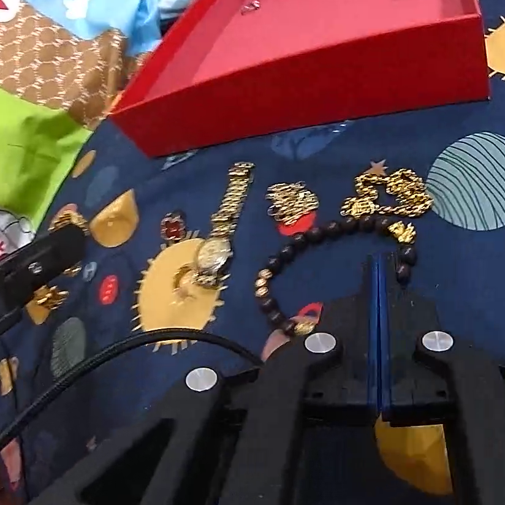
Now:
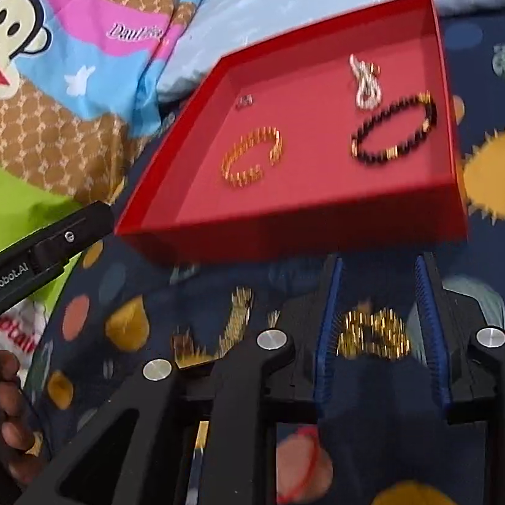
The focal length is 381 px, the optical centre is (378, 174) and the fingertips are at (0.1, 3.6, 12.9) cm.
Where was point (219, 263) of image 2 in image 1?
[218, 142]
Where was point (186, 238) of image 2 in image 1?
[191, 108]
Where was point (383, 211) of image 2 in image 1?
[403, 55]
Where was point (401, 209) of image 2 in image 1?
[423, 54]
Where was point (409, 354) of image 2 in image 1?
[430, 210]
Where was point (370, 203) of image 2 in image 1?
[390, 43]
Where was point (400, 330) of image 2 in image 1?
[420, 188]
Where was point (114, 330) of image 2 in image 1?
[100, 227]
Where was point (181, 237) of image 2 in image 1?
[185, 108]
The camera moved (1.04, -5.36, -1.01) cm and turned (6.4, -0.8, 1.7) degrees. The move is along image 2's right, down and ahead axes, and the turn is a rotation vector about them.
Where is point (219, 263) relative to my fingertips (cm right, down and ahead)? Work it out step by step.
Same point in image 1: (218, 142)
Lens distortion: too large to triangulate
Depth by eye ≈ 24.2 cm
Right of the camera ≈ -11.0 cm
Down from the camera ≈ 6.2 cm
Offset = (right, down, depth) − fingertips = (-11.0, 6.2, 24.2) − (0.1, 3.6, 12.9) = (-11.1, 2.6, 11.3) cm
Is that point where the fingertips would close? no
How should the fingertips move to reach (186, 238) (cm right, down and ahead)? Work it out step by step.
Same point in image 1: (191, 108)
Lens distortion: too large to triangulate
Depth by eye ≈ 21.9 cm
Right of the camera ≈ -12.3 cm
Down from the camera ≈ 4.1 cm
Offset = (right, down, depth) − fingertips = (-12.3, 4.1, 21.9) − (0.1, 3.6, 12.9) = (-12.4, 0.5, 9.0) cm
Is that point where the fingertips would close? no
